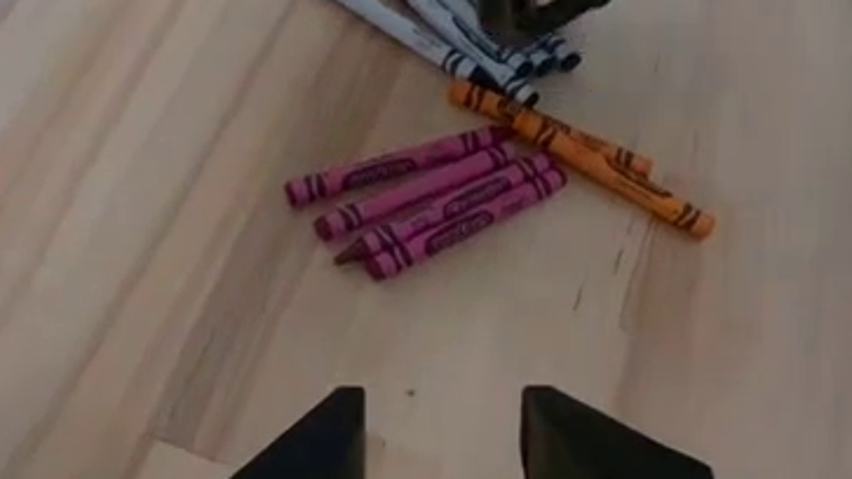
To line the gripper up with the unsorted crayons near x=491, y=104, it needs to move three centimetres to the right.
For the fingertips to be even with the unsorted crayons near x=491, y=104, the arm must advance twenty centimetres.
